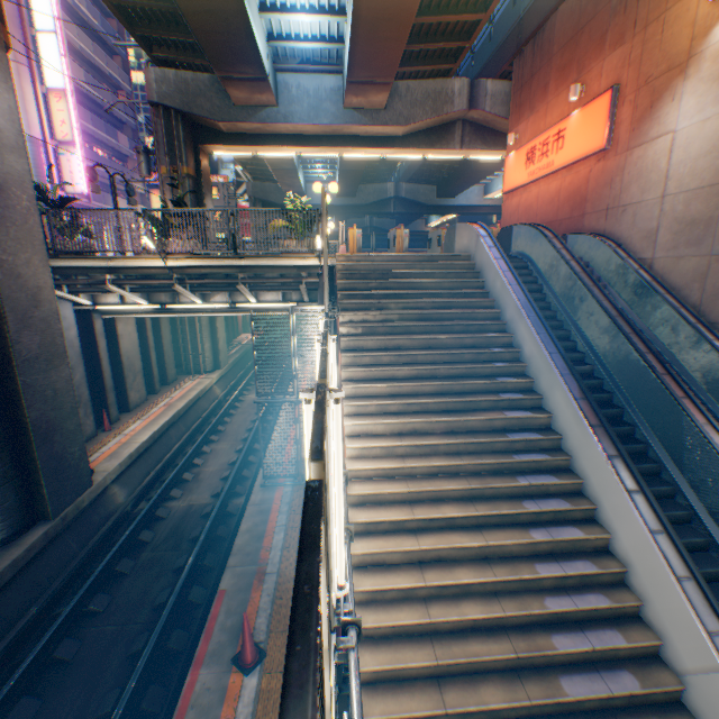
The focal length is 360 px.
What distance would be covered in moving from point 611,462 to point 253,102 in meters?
20.8

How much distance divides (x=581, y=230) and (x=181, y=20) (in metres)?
17.3

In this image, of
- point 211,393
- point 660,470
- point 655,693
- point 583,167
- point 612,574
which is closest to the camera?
point 655,693

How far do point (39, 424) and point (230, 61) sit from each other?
48.2ft

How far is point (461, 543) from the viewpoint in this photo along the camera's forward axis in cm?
533

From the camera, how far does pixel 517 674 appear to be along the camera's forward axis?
451cm

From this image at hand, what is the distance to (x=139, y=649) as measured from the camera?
6754 mm

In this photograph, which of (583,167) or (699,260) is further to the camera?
(583,167)

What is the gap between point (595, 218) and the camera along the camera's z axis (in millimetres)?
11570

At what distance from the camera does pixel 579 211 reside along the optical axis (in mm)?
12336

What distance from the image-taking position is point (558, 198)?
13398 millimetres

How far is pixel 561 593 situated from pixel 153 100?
2395cm

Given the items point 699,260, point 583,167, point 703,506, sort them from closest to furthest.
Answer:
point 703,506 → point 699,260 → point 583,167

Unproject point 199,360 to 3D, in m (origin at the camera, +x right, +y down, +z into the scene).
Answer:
(-9.45, 0.03, 21.22)

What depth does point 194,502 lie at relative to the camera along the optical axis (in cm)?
1127

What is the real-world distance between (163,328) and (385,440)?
1636 centimetres

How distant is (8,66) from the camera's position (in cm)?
773

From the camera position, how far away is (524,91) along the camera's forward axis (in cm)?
1555

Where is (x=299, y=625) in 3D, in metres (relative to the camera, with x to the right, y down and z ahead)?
(-0.14, 0.63, 0.85)

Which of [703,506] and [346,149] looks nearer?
[703,506]

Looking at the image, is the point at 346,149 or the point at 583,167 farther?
the point at 346,149

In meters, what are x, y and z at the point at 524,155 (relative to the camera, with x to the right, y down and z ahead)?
(7.02, -8.69, 15.33)

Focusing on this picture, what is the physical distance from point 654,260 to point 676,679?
9189 mm
